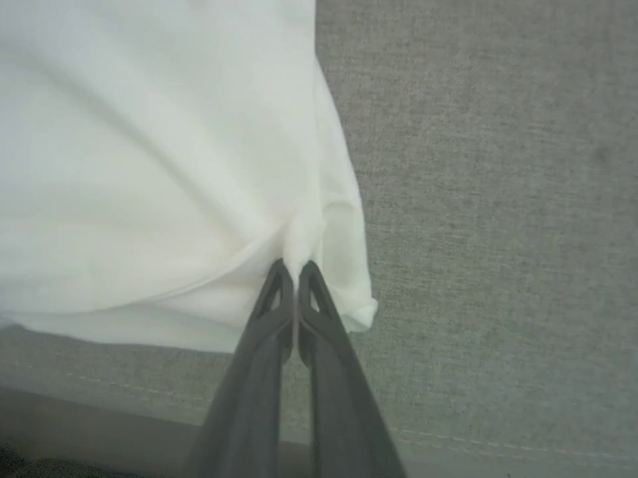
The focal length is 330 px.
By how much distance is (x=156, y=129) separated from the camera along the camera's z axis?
0.112 m

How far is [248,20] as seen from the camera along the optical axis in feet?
0.358

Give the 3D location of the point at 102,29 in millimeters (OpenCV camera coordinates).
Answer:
(-76, -74, 105)

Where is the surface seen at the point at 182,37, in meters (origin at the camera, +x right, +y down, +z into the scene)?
(-0.047, -0.071, 0.108)

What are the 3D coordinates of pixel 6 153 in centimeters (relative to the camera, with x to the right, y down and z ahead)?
(-11.6, -3.2, 10.7)

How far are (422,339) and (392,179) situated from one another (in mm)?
56

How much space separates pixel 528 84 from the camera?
116 millimetres

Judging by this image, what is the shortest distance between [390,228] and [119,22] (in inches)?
4.72

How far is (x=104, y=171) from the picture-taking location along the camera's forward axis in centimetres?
11.2

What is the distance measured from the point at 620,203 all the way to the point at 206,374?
15.8 centimetres

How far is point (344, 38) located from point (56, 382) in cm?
17.0

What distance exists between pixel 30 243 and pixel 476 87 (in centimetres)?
16.9

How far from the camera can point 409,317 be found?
11.7 cm

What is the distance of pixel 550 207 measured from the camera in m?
0.118

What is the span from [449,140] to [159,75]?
4.09 inches

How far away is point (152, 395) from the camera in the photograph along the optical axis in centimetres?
11.9

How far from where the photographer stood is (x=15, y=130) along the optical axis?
0.108m

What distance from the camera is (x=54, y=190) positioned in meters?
0.110
